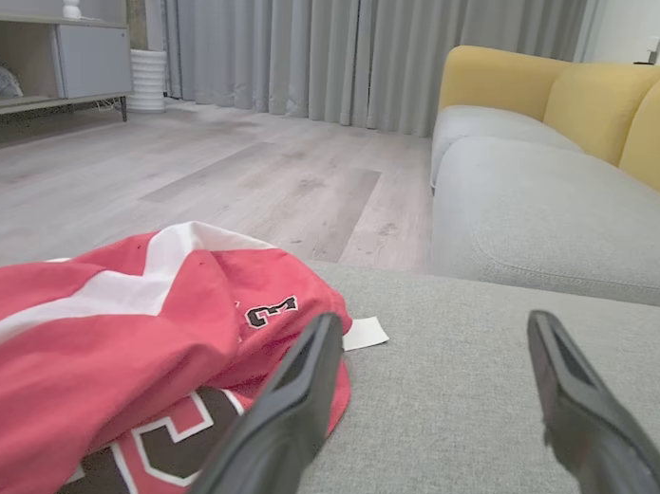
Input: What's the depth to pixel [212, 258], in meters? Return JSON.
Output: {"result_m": 0.305}
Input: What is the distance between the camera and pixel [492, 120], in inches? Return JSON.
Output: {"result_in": 78.4}
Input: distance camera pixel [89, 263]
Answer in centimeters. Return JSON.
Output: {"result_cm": 30.4}
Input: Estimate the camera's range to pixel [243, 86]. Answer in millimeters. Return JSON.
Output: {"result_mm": 3882}
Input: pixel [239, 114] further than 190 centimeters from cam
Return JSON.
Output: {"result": true}
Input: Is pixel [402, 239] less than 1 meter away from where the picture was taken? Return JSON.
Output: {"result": false}
